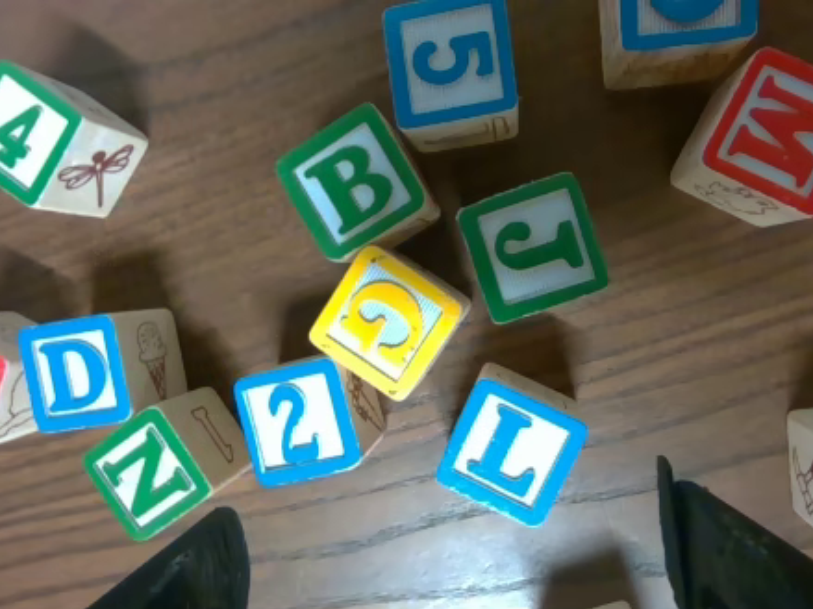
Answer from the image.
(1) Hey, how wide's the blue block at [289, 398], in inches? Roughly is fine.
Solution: Around 1 inch
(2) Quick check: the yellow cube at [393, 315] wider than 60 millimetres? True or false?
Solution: False
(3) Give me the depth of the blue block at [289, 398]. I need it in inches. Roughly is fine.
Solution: Around 6 inches
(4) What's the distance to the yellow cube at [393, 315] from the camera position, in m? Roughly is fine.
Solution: Around 0.15 metres
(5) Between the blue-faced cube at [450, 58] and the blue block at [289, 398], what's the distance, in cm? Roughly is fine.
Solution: Around 9 centimetres
